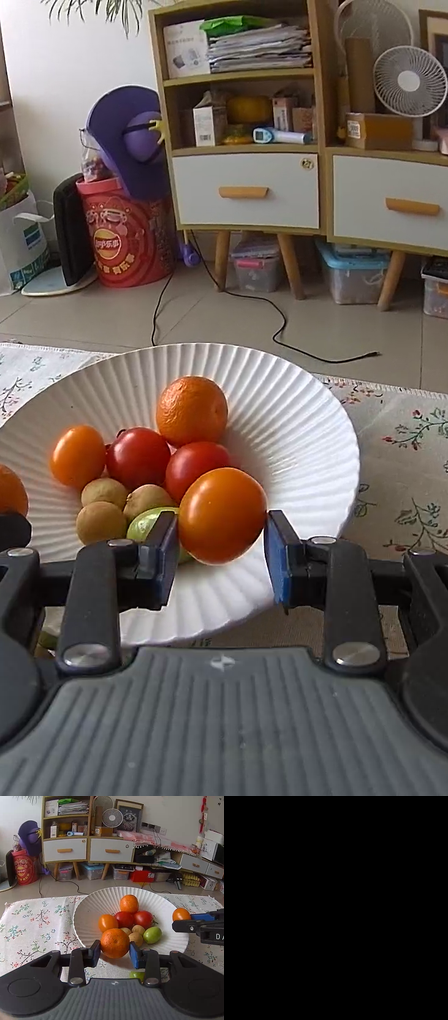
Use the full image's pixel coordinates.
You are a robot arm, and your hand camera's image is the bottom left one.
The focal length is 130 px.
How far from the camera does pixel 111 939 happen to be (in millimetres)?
137

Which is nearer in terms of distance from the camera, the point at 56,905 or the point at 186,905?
the point at 56,905

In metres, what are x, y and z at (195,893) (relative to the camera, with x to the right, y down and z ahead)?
(0.920, -0.166, 1.199)

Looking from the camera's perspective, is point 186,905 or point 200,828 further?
point 200,828

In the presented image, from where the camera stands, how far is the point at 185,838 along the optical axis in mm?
1201

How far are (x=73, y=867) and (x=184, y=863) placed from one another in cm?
109.5

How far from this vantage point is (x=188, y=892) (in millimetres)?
1183

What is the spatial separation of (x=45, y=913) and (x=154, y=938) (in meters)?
0.233

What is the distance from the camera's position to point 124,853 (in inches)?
39.56

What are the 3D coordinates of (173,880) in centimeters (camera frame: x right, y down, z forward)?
(65.1, -29.5, 122.9)

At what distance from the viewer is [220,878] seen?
1.318 metres

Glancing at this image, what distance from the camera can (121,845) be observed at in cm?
95.8

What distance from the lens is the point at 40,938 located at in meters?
0.211

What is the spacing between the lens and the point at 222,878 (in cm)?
136.2

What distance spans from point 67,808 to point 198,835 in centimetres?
152.6

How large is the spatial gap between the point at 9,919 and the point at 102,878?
3.183ft

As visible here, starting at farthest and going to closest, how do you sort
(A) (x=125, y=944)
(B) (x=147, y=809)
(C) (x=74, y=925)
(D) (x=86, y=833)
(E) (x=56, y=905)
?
(B) (x=147, y=809), (D) (x=86, y=833), (E) (x=56, y=905), (C) (x=74, y=925), (A) (x=125, y=944)
